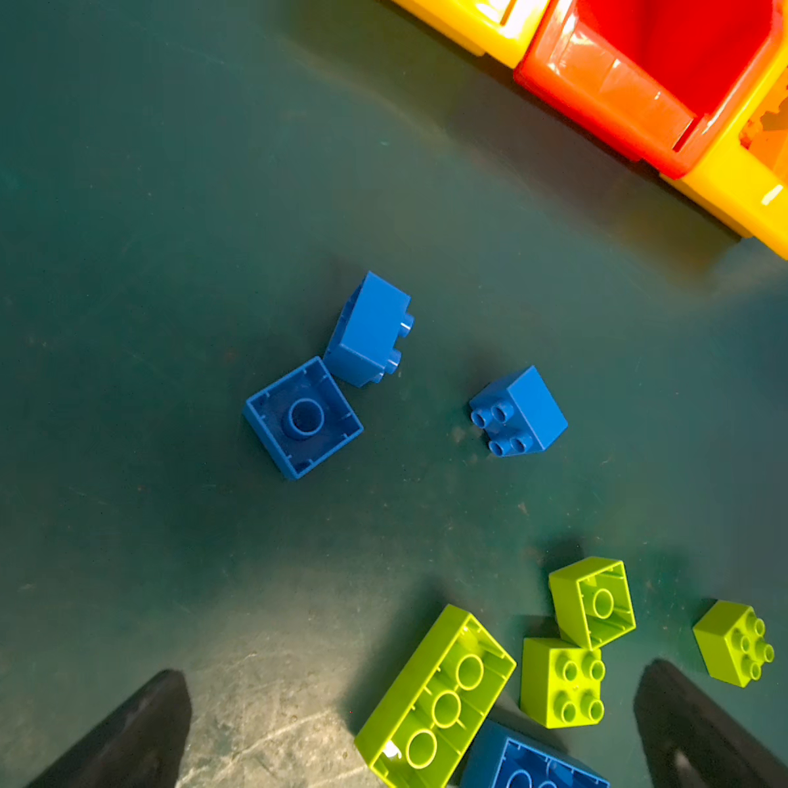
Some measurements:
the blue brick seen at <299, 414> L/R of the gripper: left
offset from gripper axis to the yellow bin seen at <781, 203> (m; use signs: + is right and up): (0.238, 0.080)
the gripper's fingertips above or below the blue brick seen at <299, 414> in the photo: below
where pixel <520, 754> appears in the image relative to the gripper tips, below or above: below
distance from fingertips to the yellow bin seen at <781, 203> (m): 0.348
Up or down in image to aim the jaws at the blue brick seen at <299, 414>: up
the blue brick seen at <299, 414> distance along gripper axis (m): 0.091
